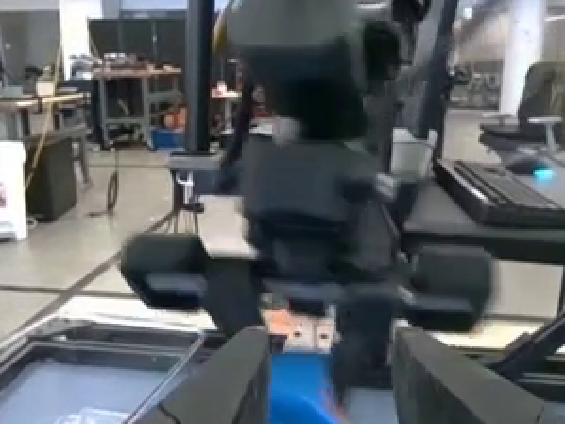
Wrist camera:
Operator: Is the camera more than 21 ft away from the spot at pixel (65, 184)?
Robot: nope
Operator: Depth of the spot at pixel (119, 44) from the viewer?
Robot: 17.3 ft
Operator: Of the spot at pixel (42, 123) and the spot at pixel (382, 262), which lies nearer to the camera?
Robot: the spot at pixel (382, 262)
